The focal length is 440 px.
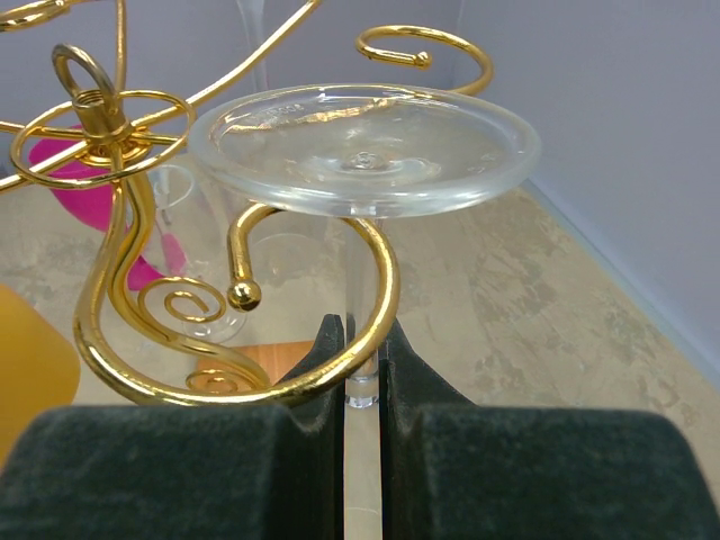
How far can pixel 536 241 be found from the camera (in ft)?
1.849

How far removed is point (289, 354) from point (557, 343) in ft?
0.913

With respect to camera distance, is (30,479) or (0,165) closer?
(30,479)

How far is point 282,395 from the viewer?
0.267 ft

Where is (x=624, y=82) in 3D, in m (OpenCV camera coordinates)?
(0.283, -0.213, 0.480)

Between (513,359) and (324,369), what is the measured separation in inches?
16.01

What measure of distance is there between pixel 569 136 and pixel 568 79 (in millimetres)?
71

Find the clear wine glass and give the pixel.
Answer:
(360, 147)

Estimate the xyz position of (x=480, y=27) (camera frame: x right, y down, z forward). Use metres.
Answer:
(0.179, -0.391, 0.689)

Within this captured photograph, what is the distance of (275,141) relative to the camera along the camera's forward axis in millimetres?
99

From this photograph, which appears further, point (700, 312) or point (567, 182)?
point (567, 182)

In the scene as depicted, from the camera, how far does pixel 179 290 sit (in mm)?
215

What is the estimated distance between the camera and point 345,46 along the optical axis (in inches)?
27.39

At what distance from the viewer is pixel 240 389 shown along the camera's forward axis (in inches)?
10.85

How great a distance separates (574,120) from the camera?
1.849ft

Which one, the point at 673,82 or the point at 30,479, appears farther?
the point at 673,82

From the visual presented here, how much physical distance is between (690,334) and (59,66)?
1.882 ft

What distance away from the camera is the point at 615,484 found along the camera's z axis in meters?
0.031
